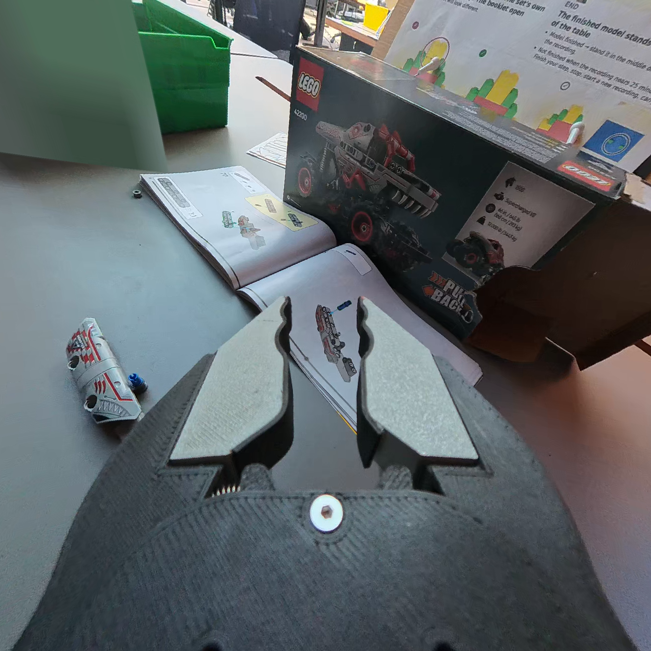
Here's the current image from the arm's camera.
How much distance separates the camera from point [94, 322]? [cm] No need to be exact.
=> The camera is 18 cm from point [94, 322].
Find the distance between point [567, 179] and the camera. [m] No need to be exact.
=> It's 0.16 m away.
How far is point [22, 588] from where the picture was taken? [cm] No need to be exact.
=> Maybe 12 cm.
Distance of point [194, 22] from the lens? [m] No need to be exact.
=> Point [194, 22] sits about 0.39 m away.
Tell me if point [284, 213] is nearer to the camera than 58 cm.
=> yes
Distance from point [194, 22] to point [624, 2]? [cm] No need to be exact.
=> It's about 49 cm.
